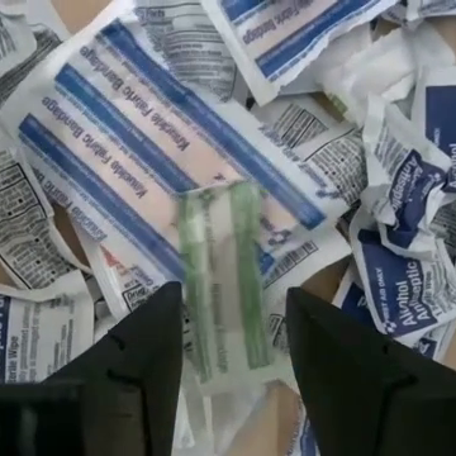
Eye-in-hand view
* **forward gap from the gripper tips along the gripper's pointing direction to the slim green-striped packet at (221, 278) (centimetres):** 1.0
